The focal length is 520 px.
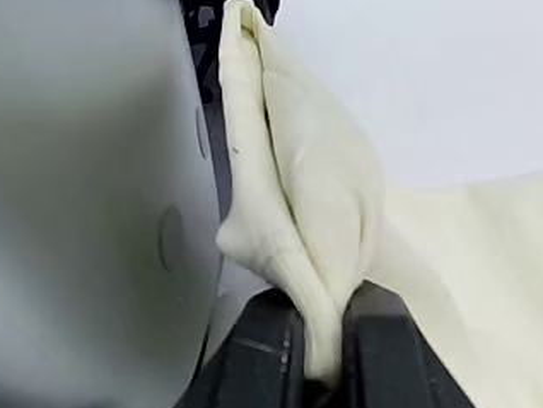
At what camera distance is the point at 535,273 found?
0.827 feet

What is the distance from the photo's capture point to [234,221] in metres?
0.090

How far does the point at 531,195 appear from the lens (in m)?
0.295

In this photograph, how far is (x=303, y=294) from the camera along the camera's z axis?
7.6 cm

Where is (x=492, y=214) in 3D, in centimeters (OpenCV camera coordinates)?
(12.9, 0.6, 29.1)

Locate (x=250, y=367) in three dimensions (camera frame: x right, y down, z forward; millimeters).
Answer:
(-3, 21, 65)

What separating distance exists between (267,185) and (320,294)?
0.075 feet

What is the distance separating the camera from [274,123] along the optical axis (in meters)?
0.103

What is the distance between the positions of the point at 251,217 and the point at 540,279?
21.8 centimetres

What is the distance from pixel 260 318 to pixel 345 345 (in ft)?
0.042

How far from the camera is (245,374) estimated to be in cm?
6.4

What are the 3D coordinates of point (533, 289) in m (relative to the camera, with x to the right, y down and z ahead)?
(0.132, 0.043, 0.246)

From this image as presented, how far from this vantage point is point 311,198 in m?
0.088

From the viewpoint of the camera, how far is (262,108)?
0.105 m

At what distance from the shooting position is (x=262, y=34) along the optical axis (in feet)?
0.390
